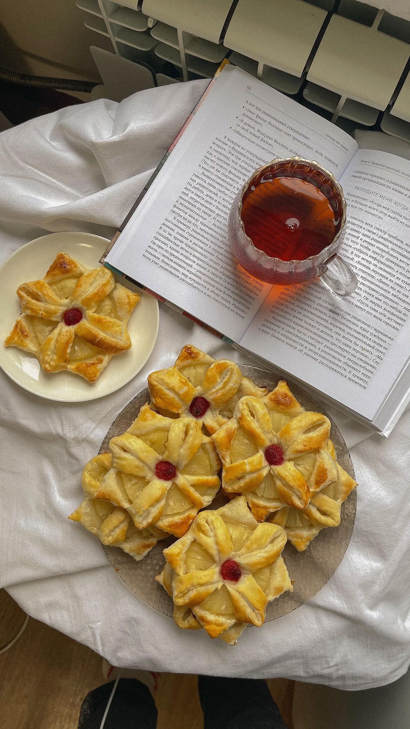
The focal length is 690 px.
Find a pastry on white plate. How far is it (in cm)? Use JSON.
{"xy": [73, 319], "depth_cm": 57.1}
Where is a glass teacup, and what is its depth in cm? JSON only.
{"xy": [296, 264], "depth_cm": 52.6}
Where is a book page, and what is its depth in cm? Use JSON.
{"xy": [208, 192], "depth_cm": 58.9}
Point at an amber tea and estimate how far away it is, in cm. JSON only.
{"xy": [289, 216], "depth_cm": 54.4}
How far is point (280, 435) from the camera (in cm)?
53.9
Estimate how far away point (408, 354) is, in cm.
57.5
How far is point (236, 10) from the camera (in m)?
0.542
